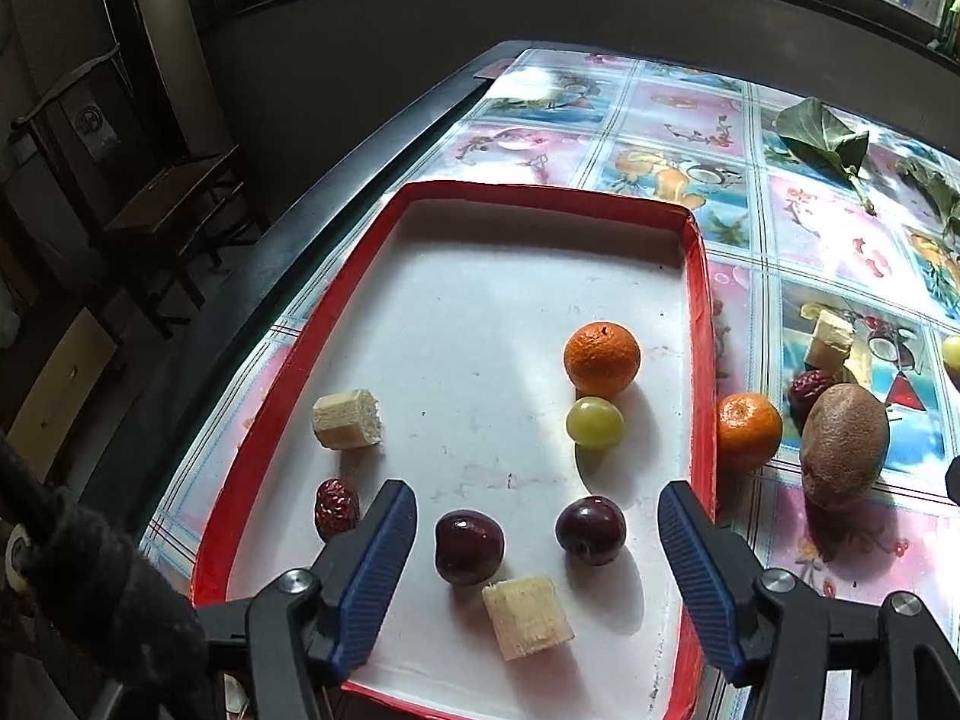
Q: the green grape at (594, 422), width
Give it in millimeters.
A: Close to 25 millimeters.
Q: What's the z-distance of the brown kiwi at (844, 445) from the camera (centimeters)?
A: Depth: 17.0 centimeters.
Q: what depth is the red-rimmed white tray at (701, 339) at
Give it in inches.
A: I'd say 8.7 inches.
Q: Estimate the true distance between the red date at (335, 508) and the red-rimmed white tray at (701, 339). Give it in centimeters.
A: I'd say 18.5 centimeters.
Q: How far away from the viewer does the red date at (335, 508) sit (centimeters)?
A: That's 17.5 centimeters.
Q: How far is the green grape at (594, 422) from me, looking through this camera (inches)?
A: About 7.7 inches.
